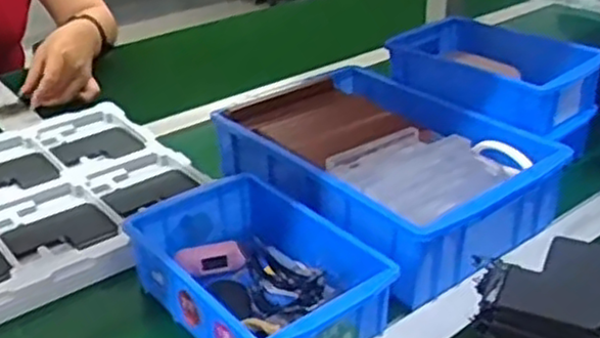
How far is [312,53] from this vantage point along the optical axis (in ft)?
4.411

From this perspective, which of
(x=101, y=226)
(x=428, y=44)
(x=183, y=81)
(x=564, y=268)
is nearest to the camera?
(x=564, y=268)

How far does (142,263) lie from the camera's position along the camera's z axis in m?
0.614

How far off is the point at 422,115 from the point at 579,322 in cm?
38.9

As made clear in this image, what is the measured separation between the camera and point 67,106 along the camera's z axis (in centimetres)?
95.8

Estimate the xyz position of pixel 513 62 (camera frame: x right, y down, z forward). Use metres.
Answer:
(0.251, -0.125, 0.867)

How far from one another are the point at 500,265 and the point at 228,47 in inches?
37.45

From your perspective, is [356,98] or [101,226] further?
[356,98]

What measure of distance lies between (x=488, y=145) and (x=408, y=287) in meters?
0.182

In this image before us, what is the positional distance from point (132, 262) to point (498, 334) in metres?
0.312

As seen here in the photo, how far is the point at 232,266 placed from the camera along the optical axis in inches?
25.14

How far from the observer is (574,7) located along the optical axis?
1.454 meters

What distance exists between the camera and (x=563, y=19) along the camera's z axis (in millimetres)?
1582

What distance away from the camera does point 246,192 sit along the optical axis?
681mm

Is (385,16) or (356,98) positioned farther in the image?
(385,16)

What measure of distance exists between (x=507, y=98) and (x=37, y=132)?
20.44 inches

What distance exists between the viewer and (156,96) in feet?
4.713

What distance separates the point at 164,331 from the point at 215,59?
83.9 centimetres

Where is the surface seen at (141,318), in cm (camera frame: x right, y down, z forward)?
(-13.4, 12.6, 62.8)

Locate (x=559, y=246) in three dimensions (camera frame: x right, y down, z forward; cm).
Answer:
(18.6, 5.5, 53.4)

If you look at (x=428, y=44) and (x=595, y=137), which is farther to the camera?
(x=428, y=44)

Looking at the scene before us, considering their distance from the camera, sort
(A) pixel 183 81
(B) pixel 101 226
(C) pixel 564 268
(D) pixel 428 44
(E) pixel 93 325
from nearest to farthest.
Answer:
(C) pixel 564 268, (E) pixel 93 325, (B) pixel 101 226, (D) pixel 428 44, (A) pixel 183 81

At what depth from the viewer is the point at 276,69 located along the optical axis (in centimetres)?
138.3
